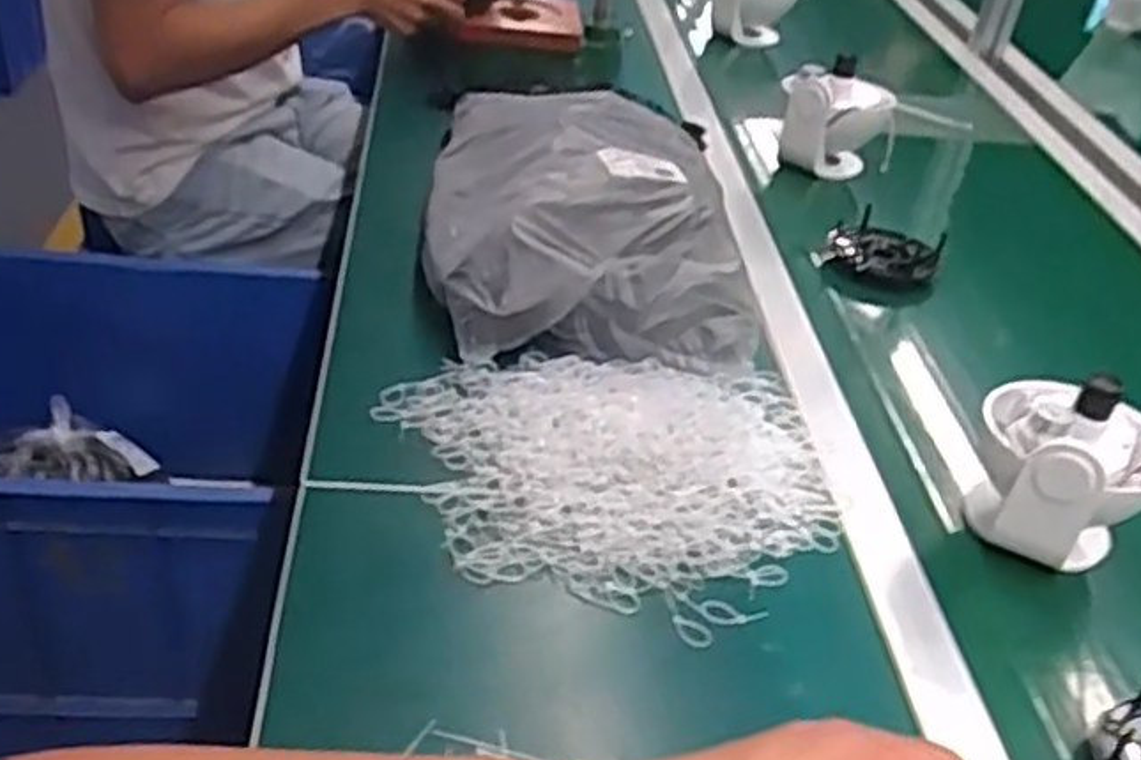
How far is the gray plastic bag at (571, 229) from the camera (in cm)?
93.1
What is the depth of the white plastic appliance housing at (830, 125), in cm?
120.8
